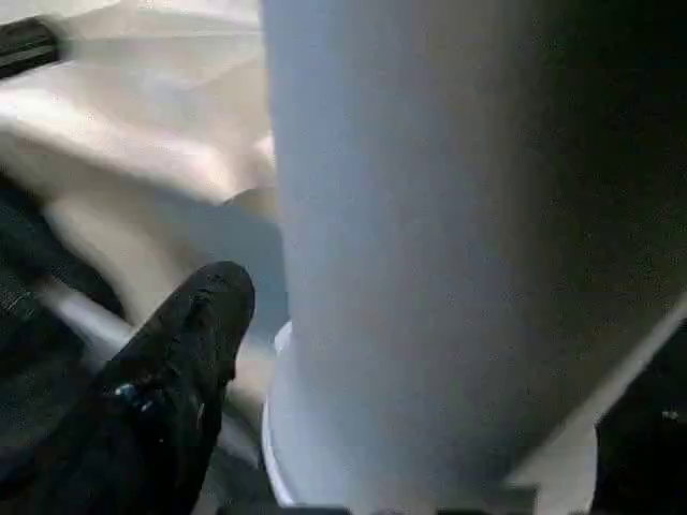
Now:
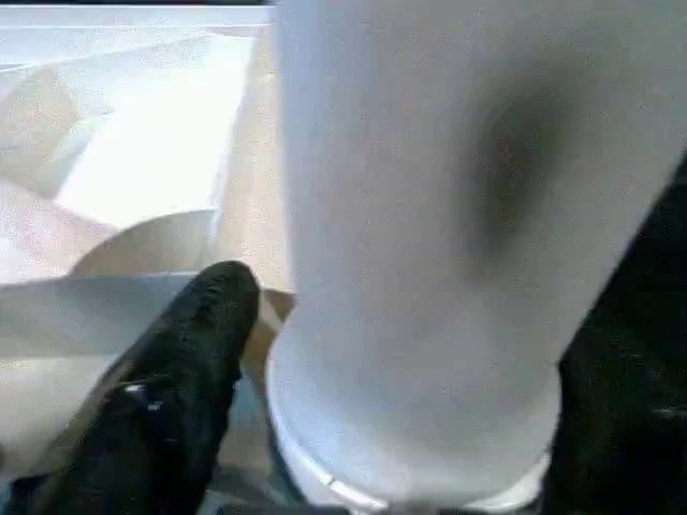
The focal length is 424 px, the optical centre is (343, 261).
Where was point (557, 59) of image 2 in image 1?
out of view
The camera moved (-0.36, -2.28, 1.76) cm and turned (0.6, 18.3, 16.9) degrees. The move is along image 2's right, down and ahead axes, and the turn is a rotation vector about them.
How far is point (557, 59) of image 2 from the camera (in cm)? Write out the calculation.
Same point in image 1: out of view, so can't triangulate
Depth by eye ~ 3.5 cm
